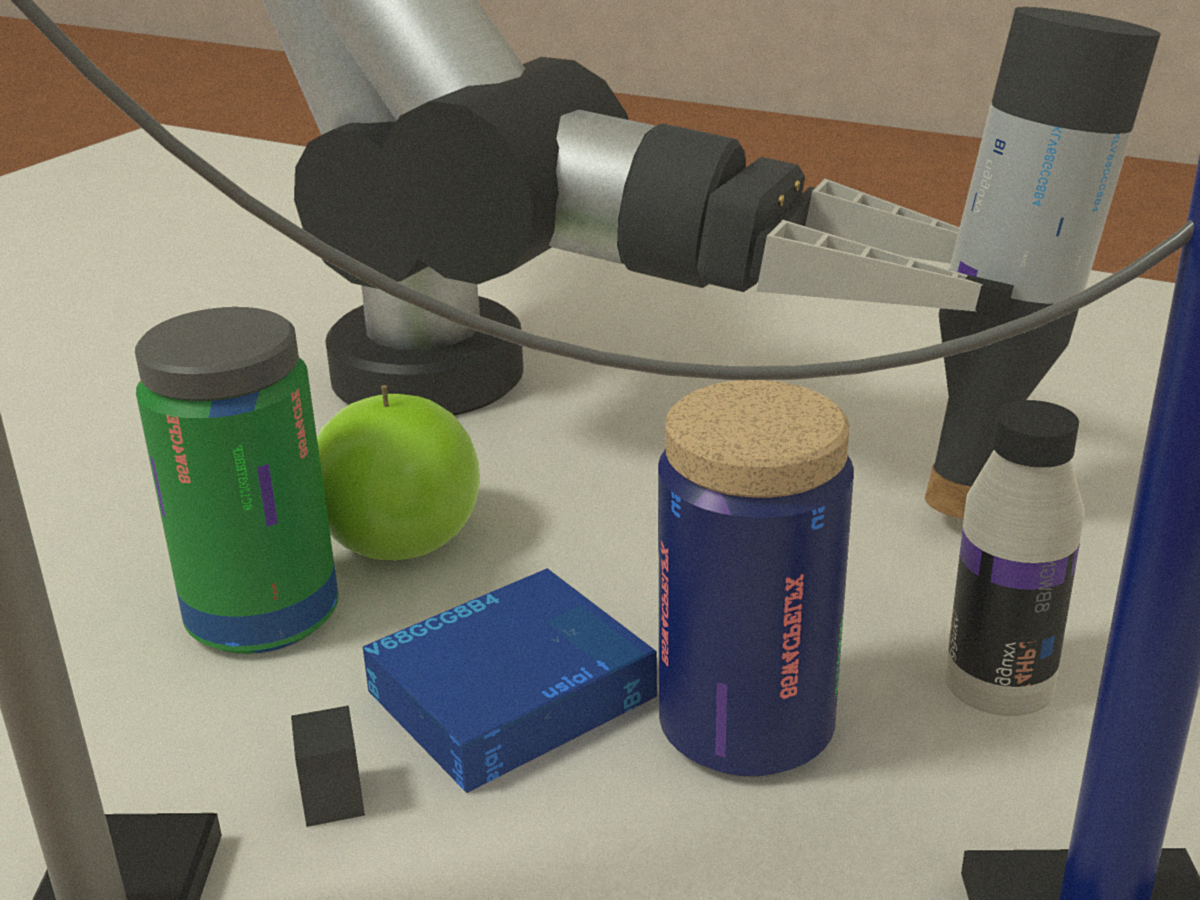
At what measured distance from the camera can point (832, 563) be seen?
0.494 meters

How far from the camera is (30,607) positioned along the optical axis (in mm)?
392

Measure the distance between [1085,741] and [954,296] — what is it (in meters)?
0.193

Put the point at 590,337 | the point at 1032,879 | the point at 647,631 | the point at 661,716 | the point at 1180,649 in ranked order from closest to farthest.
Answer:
1. the point at 1180,649
2. the point at 1032,879
3. the point at 661,716
4. the point at 647,631
5. the point at 590,337

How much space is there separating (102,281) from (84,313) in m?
0.059

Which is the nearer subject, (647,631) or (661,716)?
(661,716)

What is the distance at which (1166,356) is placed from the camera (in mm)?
358

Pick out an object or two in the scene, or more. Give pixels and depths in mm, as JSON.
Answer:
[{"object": "bottle", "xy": [1017, 563], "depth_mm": 528}, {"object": "block", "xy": [327, 765], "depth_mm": 505}]

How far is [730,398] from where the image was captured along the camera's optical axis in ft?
1.660

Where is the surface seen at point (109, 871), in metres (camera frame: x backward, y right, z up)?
(-0.445, -0.157, -0.135)

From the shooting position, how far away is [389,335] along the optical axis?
804 millimetres

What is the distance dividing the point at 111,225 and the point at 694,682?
0.780 metres

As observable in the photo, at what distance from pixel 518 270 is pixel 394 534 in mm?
406

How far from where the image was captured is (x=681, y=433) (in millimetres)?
483

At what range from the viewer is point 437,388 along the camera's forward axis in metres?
0.790

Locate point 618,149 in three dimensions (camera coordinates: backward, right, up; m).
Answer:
(-0.651, 0.009, 0.141)

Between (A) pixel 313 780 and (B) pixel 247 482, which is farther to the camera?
(B) pixel 247 482

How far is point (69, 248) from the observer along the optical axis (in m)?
1.068
